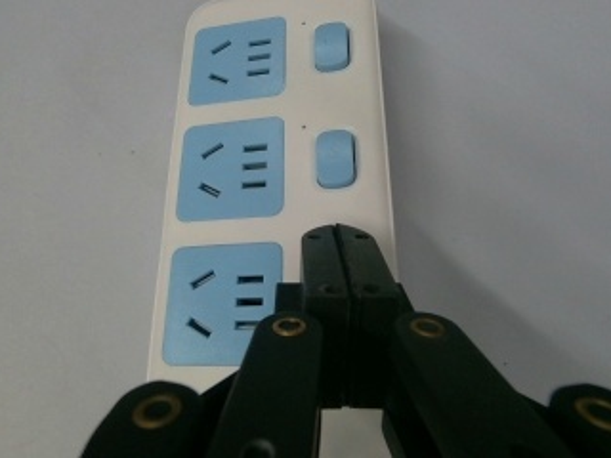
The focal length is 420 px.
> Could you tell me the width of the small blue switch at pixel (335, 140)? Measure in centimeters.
1.1
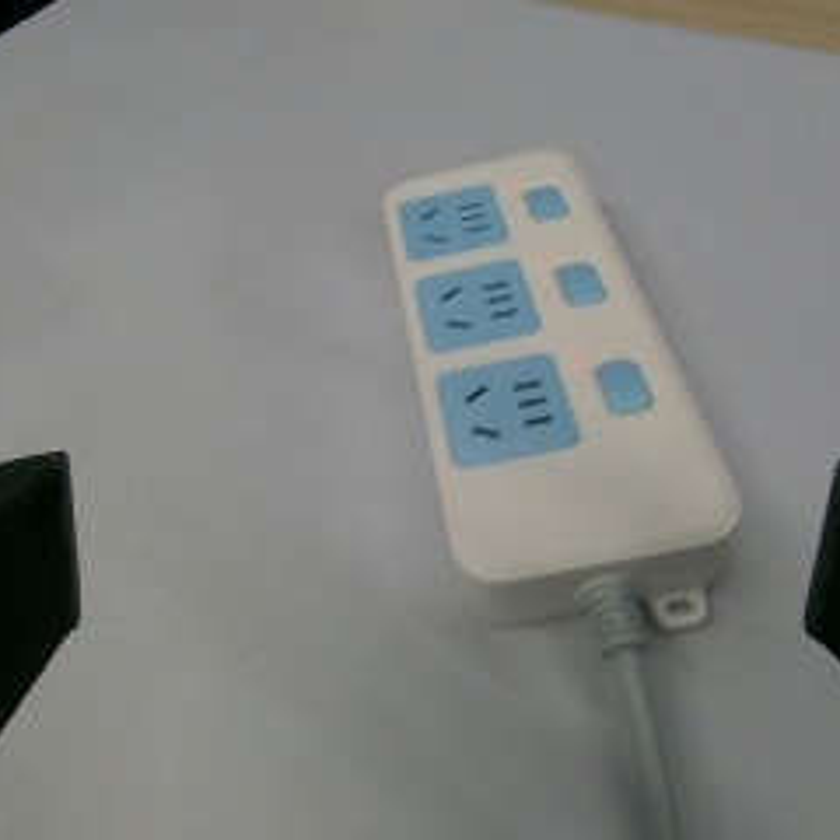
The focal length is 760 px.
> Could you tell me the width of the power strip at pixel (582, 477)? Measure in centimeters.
6.9
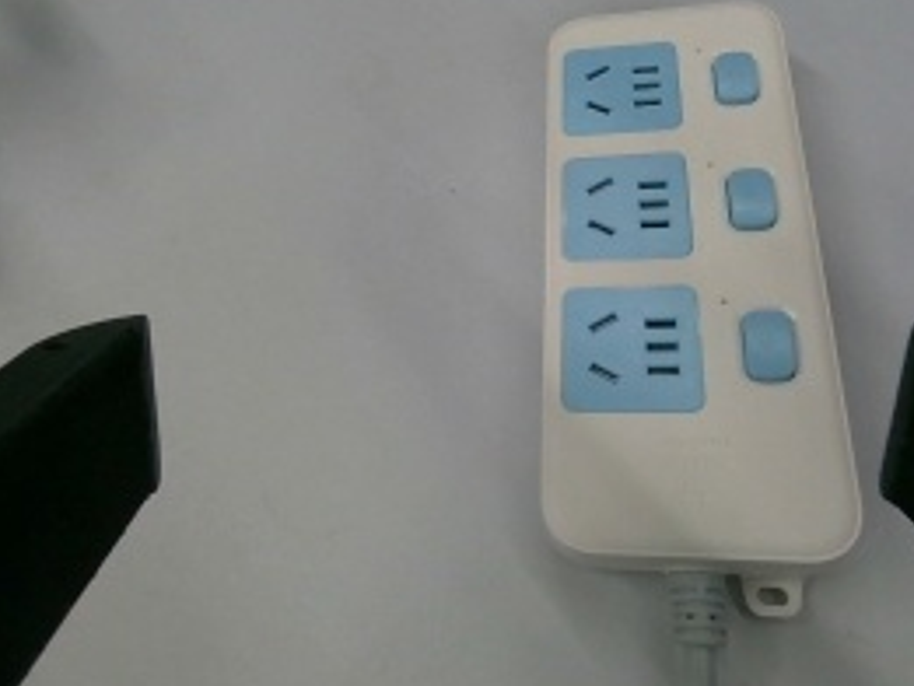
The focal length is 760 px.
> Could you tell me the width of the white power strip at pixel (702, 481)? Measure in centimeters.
6.8
